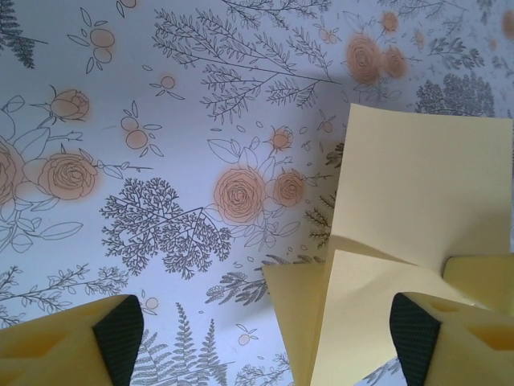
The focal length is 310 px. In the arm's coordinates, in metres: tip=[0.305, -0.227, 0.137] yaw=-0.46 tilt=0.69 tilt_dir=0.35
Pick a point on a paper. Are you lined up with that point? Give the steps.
Paper: pixel (293, 283)
Spot straight below the gripper: (170, 252)
Offset right in the image ≈ 0.082 m
Offset up in the image ≈ -0.025 m
Image right, in the arm's axes = (cos(yaw), sin(yaw)) = (cos(-0.46), sin(-0.46)) = (0.896, -0.444)
Image up, in the arm's axes = (-sin(yaw), cos(yaw)) = (0.444, 0.896)
Move = offset right * image right + offset up * image up = 0.082 * (0.896, -0.444) + (-0.025) * (0.444, 0.896) = (0.062, -0.059) m
Goal = tip + move = (0.305, -0.227) + (0.062, -0.059) = (0.367, -0.286) m
Length of the move = sqrt(0.062^2 + (-0.059)^2) = 0.086 m
Lined up (within 0.02 m)? 0.086 >= 0.02, so no
